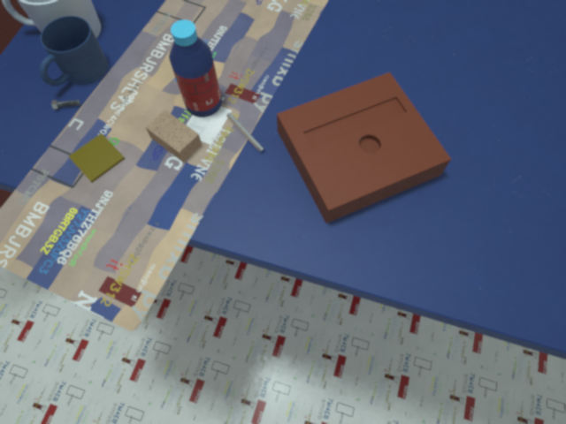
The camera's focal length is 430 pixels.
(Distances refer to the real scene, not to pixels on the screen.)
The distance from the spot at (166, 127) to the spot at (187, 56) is 10.6 cm.
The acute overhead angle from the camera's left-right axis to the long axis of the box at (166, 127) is 39°.
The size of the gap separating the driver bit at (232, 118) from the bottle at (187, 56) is 1.8 cm.
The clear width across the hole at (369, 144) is 3.0 cm.
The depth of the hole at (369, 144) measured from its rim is 1.0 cm.
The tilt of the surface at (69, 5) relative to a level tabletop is 88°.
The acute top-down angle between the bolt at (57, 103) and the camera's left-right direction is 7°.
